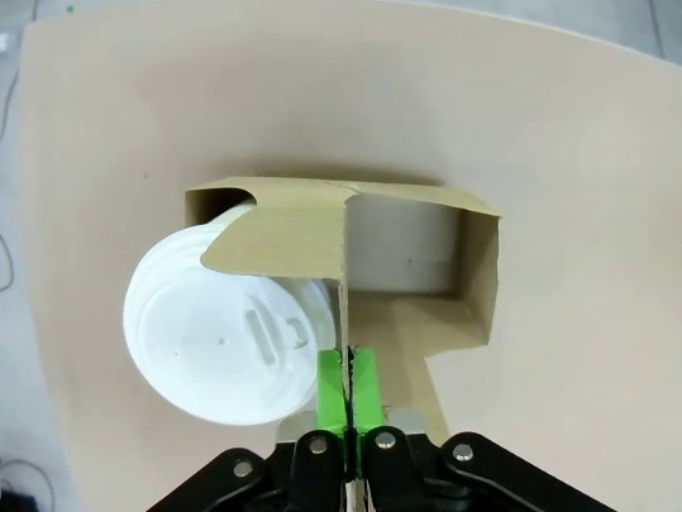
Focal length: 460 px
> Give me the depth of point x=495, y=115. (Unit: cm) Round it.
Approximately 35 cm
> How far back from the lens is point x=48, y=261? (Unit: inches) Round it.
Approximately 14 in
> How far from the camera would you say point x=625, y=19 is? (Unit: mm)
Approximately 1142 mm
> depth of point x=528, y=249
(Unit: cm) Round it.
Approximately 38 cm
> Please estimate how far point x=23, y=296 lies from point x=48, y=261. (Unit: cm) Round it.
Approximately 123 cm
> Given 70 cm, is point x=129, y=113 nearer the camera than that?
Yes
